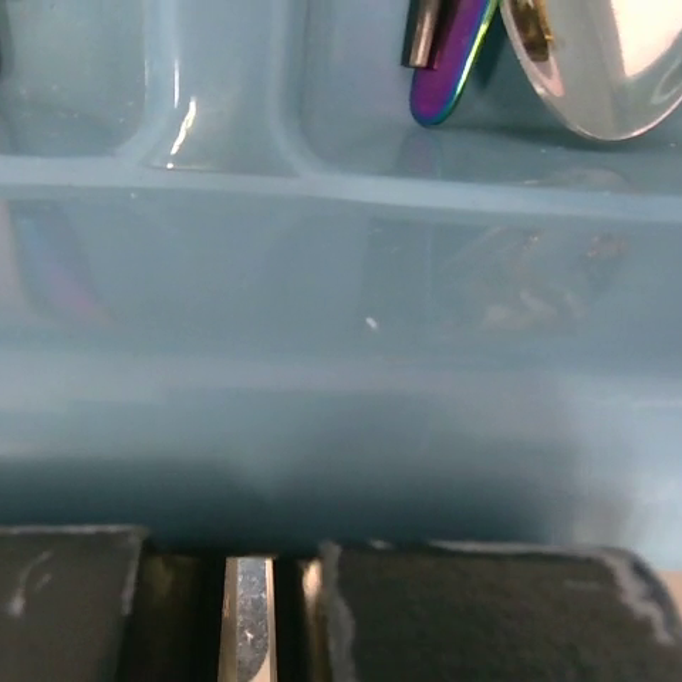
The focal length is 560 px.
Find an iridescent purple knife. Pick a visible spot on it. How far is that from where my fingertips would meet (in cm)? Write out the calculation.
Where the fingertips would meet: pixel (255, 421), depth ≈ 14.9 cm
Iridescent purple knife: pixel (445, 34), depth ≈ 9.6 cm
Ahead = object depth − fingertip depth = 9.6 − 14.9 = -5.3 cm
Right of the fingertips ≈ 3.4 cm
Down from the fingertips ≈ -7.4 cm
Total distance = √(ahead² + right² + down²) = √((-5.3)² + 3.4² + (-7.4)²) = 9.7 cm
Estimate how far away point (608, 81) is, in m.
0.10
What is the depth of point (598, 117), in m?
0.10
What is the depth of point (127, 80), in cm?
10.7
